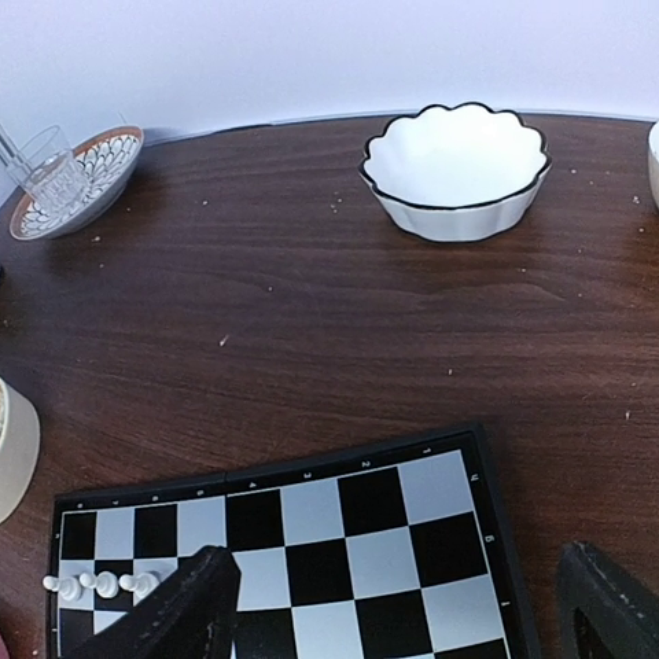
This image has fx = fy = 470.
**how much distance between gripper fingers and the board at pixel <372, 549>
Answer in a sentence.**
From the fingertips, the distance to the board comes to 12.4cm.

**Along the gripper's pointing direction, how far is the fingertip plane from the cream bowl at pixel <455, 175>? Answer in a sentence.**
The forward offset of the cream bowl at pixel <455, 175> from the gripper's fingertips along the gripper's pointing direction is 31.9cm.

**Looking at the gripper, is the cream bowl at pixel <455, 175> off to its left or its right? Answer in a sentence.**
To bring the tool in line with the cream bowl at pixel <455, 175>, nudge it right.

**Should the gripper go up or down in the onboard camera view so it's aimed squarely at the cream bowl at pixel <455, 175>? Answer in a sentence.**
For pointing at the cream bowl at pixel <455, 175>, the required shift in the wrist image is up.

